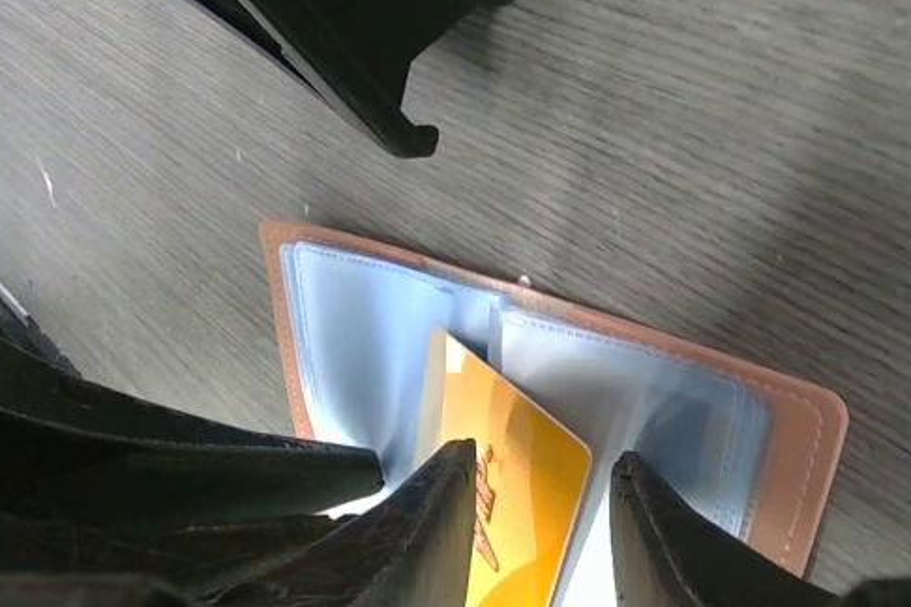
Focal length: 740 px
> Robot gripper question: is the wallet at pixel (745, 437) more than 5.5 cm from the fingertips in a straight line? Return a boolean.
False
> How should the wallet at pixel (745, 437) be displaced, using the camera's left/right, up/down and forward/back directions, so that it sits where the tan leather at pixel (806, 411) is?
0.8 cm to the right, 0.5 cm up, 1.0 cm back.
